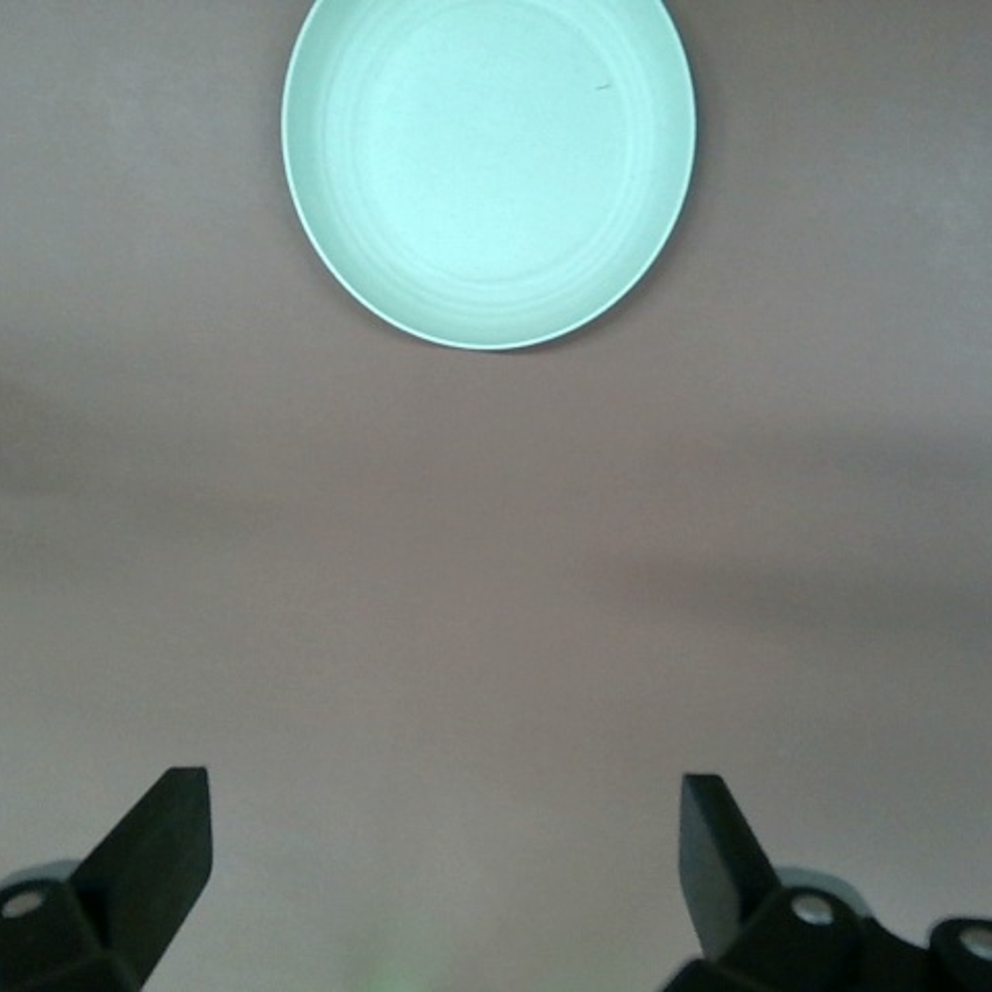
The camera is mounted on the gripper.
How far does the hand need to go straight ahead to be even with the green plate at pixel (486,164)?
About 12.6 inches, forward only.
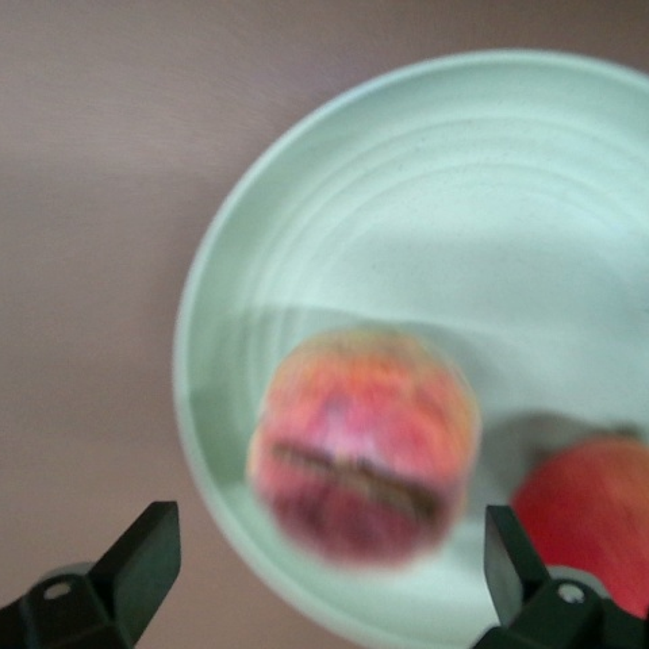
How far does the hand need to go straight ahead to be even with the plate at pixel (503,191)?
About 1.5 inches, forward only.
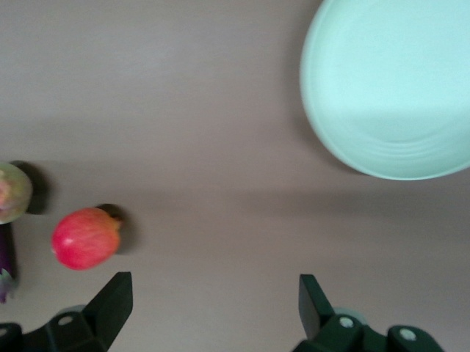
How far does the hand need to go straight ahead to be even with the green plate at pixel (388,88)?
About 5.9 inches, forward only.
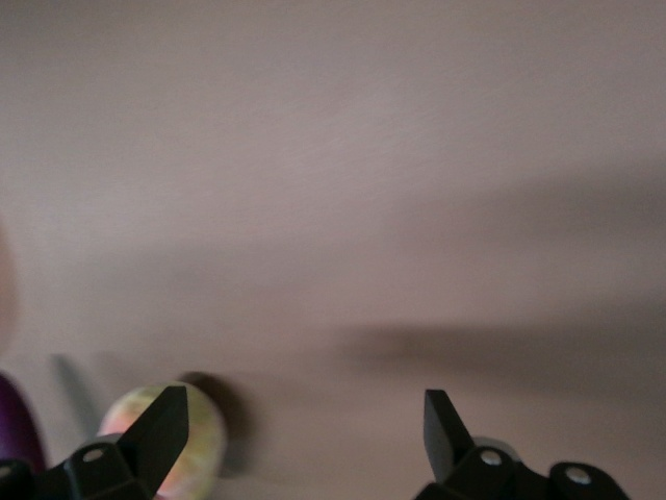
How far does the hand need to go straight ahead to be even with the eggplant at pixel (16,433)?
About 4.9 inches, forward only.
